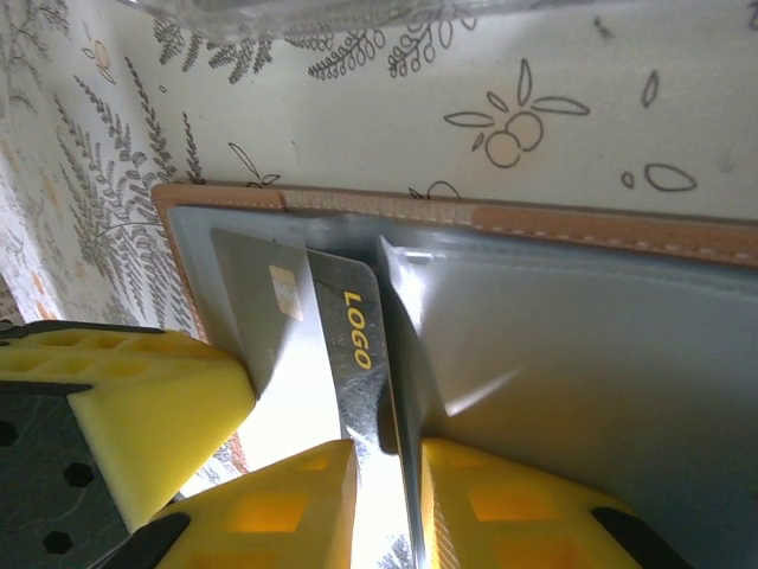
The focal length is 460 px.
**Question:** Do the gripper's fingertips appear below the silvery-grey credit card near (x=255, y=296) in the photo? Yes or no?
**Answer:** Yes.

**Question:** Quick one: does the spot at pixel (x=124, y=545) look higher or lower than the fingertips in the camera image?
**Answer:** Lower.

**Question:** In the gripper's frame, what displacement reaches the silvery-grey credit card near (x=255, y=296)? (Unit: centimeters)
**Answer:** left 3.2; up 2.2; forward 3.1

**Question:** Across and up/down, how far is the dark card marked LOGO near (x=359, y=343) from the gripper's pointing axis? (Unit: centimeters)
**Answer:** left 0.6; up 2.3

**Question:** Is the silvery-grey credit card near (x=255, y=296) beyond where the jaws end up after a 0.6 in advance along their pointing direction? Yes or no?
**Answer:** Yes.

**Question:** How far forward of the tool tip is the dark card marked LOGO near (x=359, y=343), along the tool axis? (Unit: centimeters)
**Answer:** 0.8

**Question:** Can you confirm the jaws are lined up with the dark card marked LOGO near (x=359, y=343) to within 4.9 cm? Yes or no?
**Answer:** Yes.

